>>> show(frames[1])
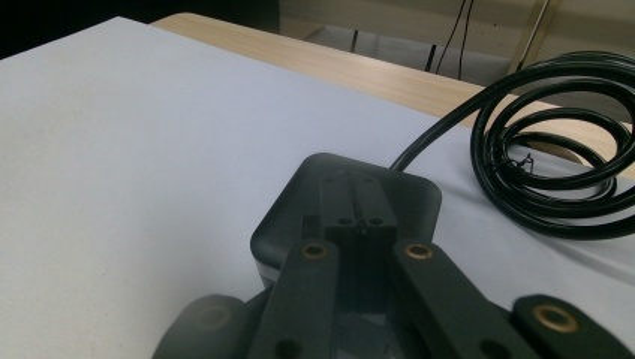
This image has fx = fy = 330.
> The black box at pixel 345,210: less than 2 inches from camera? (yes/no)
No.
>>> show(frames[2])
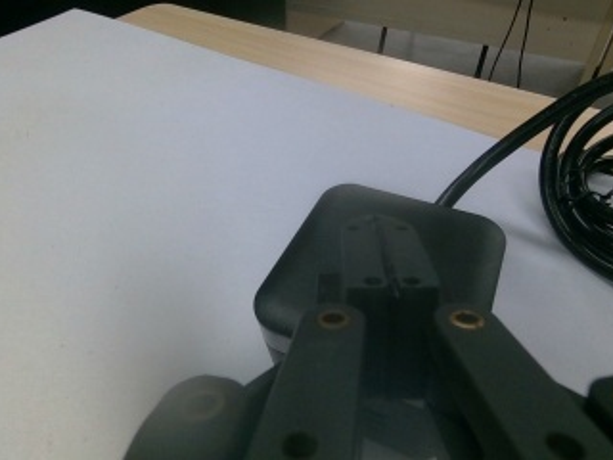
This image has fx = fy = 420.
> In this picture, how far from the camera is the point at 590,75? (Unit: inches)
Approx. 43.8 inches.
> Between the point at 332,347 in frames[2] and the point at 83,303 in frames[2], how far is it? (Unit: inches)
Approx. 6.5 inches.
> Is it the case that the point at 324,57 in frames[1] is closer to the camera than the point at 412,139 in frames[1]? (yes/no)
No.
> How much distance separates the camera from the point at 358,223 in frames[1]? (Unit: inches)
Approx. 3.1 inches.
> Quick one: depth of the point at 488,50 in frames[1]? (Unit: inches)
Approx. 47.2 inches.
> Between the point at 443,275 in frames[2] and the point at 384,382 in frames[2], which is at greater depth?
The point at 443,275 in frames[2].
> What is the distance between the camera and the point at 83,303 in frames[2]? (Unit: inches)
Approx. 7.5 inches.
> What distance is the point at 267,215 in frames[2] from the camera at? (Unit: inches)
Approx. 8.4 inches.
